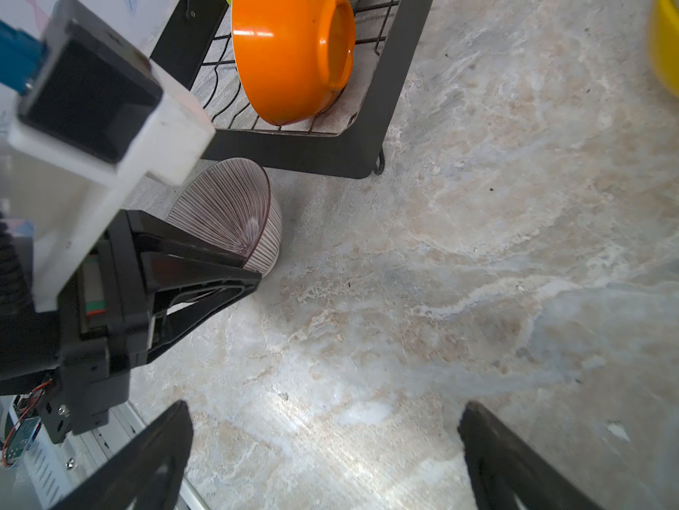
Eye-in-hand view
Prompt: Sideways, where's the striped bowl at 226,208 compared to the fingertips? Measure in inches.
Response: left 4

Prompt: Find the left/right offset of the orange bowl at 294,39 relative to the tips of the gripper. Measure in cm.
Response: left 3

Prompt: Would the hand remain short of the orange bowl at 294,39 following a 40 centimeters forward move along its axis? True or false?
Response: false

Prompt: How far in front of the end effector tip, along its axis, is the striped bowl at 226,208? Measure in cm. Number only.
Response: 18

